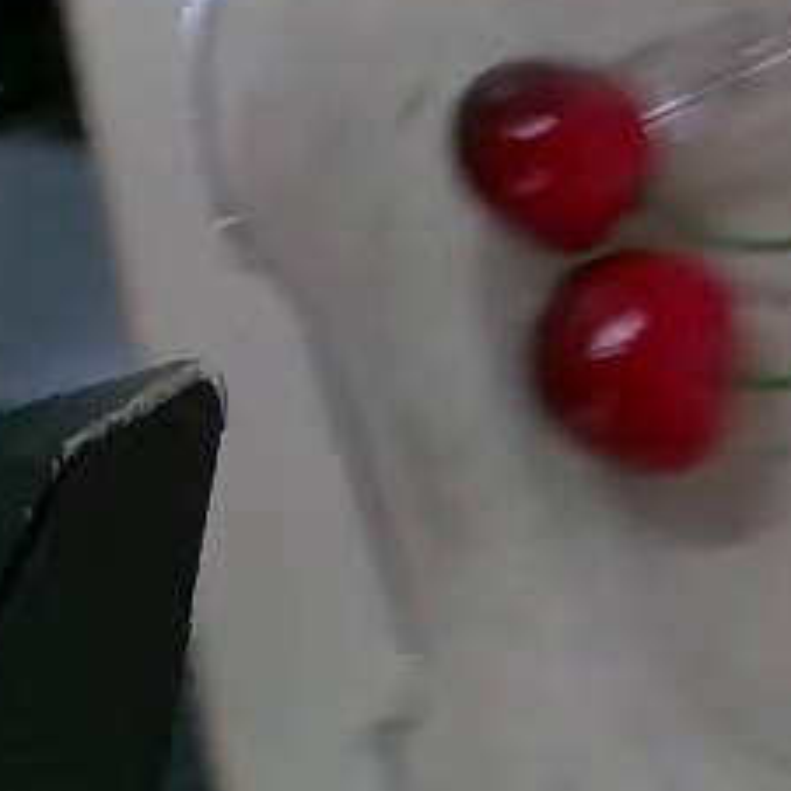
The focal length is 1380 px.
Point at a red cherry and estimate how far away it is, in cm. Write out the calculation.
Pixel: (551, 145)
Endpoints: (480, 80), (625, 211)
Size in the image = √((625 − 480)² + (211 − 80)²) = 195 px
True size ≈ 2.8 cm
Distance = focal length × true size ÷ size in the image = 1380 × 2.8 ÷ 195 = 19.8 cm
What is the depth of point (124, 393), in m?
0.09
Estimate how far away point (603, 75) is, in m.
0.22
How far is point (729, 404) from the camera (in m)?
0.19
